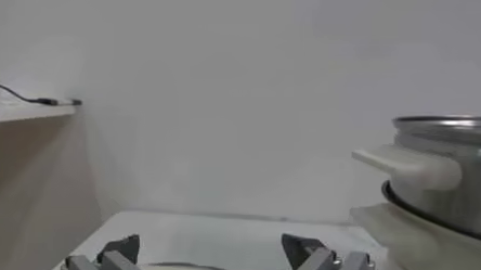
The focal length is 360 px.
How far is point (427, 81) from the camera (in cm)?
60.6
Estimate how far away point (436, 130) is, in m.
0.269
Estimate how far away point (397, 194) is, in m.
0.318
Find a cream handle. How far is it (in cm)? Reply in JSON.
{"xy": [426, 170], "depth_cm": 25.2}
